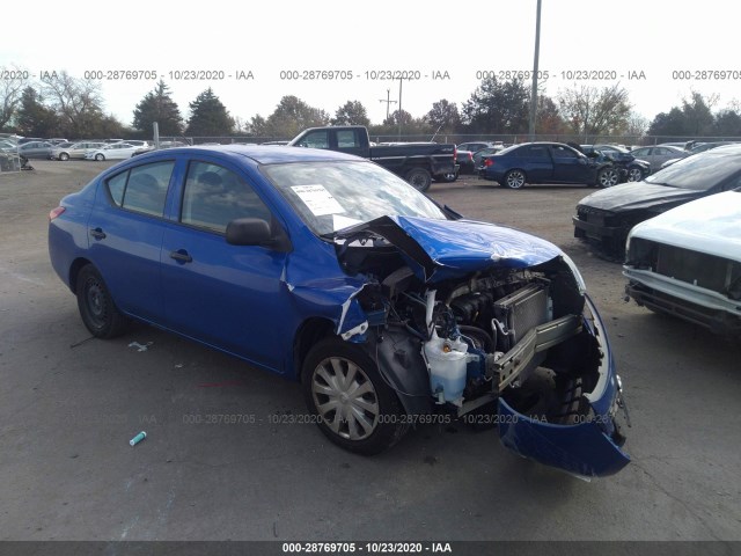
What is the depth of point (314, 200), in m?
3.67
